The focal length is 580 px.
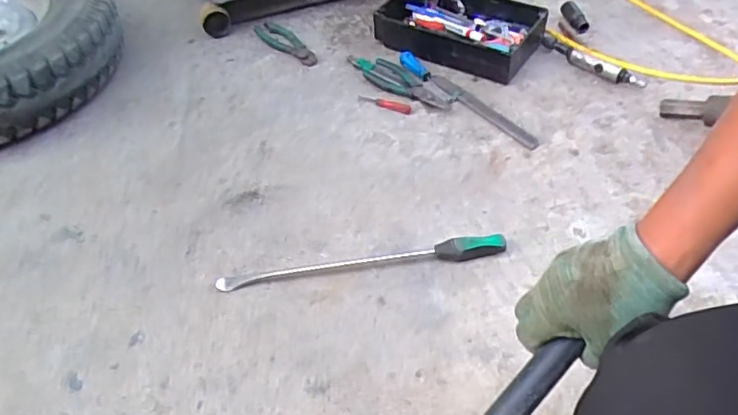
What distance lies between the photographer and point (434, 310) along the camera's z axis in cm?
71.0

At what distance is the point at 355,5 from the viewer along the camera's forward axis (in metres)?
1.23

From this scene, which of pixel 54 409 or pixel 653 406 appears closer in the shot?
pixel 653 406

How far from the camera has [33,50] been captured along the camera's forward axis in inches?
34.65

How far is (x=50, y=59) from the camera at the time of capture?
34.76 inches

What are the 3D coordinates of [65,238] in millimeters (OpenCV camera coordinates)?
(-418, 42, 795)

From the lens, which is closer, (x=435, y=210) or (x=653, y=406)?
(x=653, y=406)

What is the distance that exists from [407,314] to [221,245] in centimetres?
27.0

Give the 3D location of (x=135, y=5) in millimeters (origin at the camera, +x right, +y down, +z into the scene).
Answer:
(-458, -397, 1131)

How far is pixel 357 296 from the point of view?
72.9 centimetres

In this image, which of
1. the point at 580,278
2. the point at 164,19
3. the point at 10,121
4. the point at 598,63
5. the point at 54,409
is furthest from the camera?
the point at 164,19

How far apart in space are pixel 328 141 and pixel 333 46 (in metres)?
0.27

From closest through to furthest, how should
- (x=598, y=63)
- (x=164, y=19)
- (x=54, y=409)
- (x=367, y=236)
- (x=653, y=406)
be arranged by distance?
(x=653, y=406) → (x=54, y=409) → (x=367, y=236) → (x=598, y=63) → (x=164, y=19)

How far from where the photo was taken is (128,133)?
941 mm

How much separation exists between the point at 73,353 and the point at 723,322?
2.171ft

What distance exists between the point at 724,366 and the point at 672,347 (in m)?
0.03

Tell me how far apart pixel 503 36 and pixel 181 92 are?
591 millimetres

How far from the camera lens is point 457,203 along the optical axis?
32.89 inches

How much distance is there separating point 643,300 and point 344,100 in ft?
2.27

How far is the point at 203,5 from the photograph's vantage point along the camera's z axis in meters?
1.12

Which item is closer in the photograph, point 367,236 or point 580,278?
point 580,278

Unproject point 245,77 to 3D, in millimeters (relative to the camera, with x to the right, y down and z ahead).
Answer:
(-224, -235, 1046)

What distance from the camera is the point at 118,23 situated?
103.3cm
